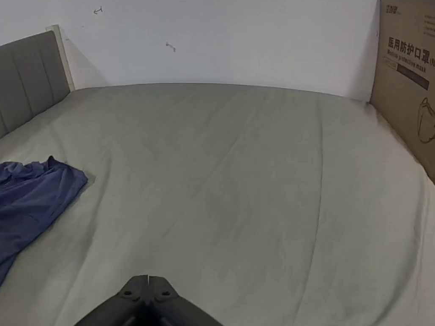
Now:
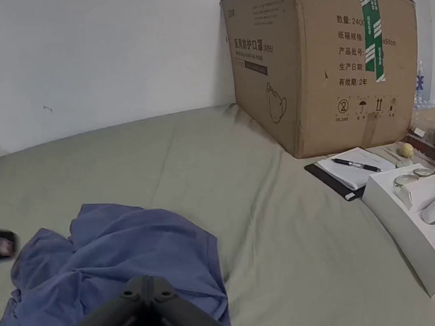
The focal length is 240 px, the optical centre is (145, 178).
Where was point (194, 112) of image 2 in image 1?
[332, 98]
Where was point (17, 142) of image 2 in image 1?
[123, 76]
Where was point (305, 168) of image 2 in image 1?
out of view
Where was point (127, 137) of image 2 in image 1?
[265, 102]
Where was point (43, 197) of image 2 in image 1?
[172, 144]
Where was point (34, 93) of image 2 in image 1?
[158, 27]
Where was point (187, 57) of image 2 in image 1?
[336, 37]
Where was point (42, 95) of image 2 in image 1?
[168, 31]
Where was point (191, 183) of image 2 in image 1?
[357, 181]
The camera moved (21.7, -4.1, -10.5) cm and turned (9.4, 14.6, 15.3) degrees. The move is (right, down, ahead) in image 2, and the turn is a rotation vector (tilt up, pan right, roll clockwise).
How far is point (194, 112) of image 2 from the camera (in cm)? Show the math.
In image 1: (332, 98)
Lens distortion: too large to triangulate
Depth by eye ~ 104.9 cm
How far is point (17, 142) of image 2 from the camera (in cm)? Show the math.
In image 1: (123, 76)
Lens distortion: too large to triangulate
Depth by eye ~ 121.6 cm
